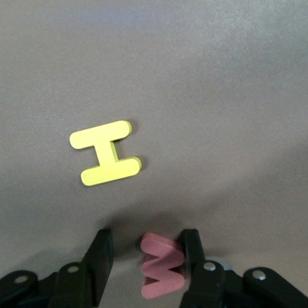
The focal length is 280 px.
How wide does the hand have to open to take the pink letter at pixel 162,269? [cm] 2.3 cm
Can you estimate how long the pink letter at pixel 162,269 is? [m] 0.033 m
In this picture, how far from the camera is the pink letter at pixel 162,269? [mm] 150 mm
